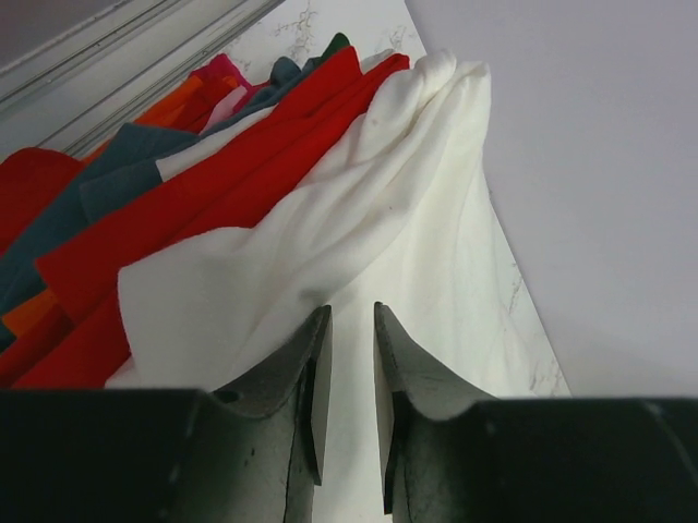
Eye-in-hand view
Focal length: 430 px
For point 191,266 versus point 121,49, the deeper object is point 121,49.
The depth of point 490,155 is 0.517 meters.
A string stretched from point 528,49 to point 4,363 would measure 0.449 meters.
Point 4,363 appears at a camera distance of 0.119 meters.
